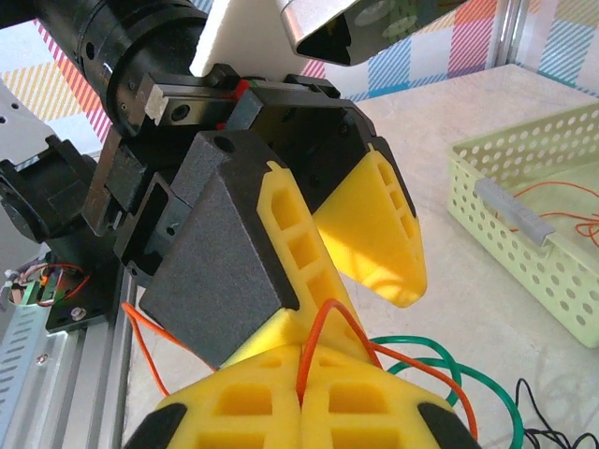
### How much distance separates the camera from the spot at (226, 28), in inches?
4.0 in

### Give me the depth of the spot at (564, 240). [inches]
10.2 in

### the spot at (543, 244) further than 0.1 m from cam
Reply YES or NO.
YES

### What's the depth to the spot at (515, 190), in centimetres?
42.4 cm

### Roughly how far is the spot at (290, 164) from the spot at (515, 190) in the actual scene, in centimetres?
37.6 cm

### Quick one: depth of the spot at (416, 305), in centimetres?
33.5 cm

